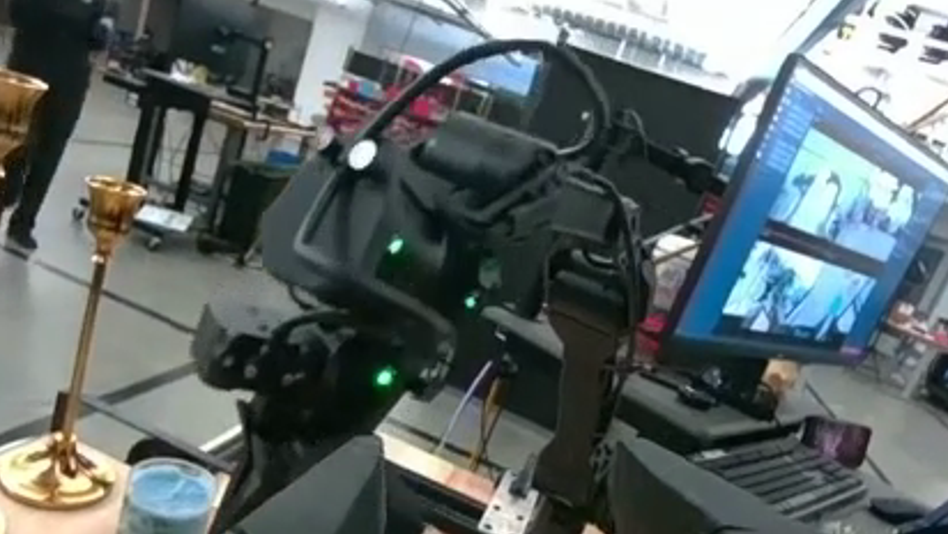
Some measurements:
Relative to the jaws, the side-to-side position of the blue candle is 170 mm to the left.
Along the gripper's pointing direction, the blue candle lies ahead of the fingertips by 291 mm.
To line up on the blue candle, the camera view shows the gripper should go down.
